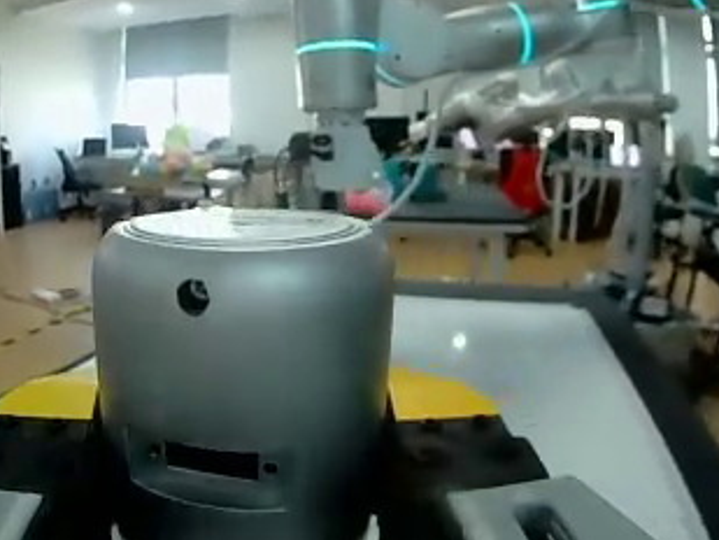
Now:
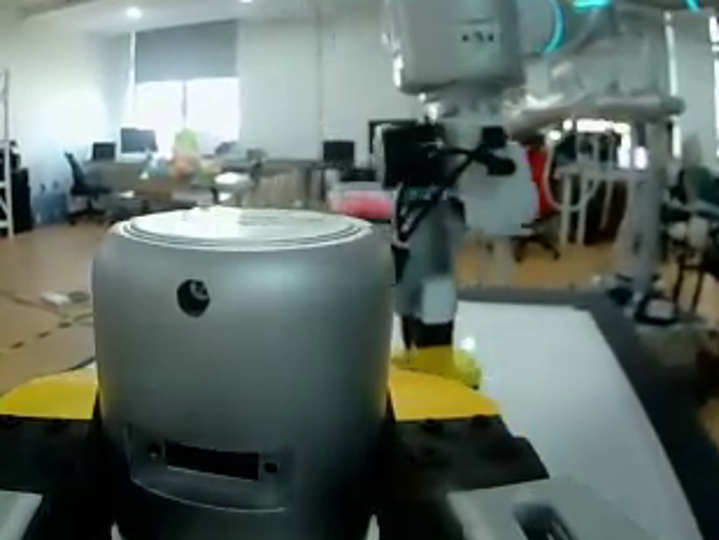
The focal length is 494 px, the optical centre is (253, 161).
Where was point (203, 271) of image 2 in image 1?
moved
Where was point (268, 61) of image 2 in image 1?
[260, 57]
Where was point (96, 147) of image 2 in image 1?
[87, 143]
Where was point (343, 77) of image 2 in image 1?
hidden
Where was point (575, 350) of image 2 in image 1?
[573, 348]
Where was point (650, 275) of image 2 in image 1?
[643, 273]
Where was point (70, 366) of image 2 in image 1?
[66, 365]
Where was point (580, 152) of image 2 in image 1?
[573, 149]
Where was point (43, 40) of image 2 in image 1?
[34, 36]
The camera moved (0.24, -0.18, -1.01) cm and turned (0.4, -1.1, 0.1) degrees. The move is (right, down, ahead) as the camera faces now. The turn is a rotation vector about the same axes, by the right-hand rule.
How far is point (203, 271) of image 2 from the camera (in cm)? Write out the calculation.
In image 1: it moved, so can't triangulate
Depth ~ 6.8 cm
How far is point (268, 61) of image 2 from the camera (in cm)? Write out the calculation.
In image 1: (260, 57)
Lens distortion: small
With the camera's turn undone = (260, 57) rotated by (-0.4, 1.1, -0.1) degrees = (269, 61)
Shift in x = 269 - 268 = 1 px, too small to triangulate
Depth ~ 519.6 cm
